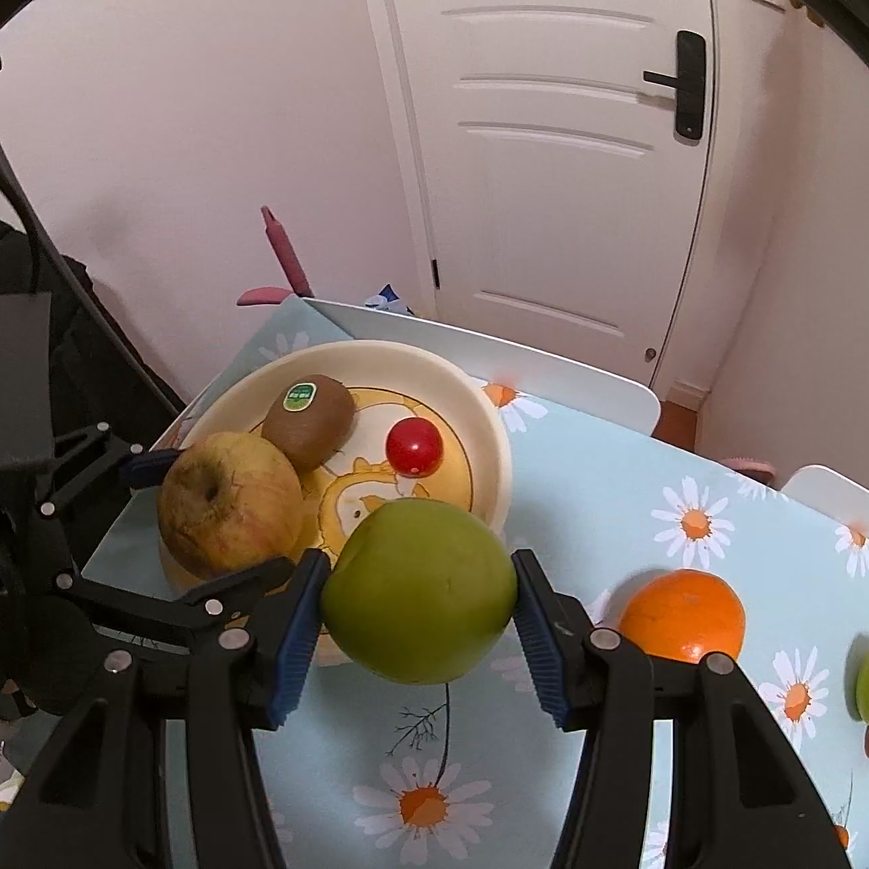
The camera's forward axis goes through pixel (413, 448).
Operator: Identify the green apple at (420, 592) and give its position relative to the camera as x, y, z in centimeters, using the axes x right, y down, z forward.
Robot: (0.1, 3.0, 8.8)
Operator: Report the vector from the camera to the kiwi as three numbers in centimeters, with axes x right, y down, z forward.
Robot: (-5.9, -1.9, 21.9)
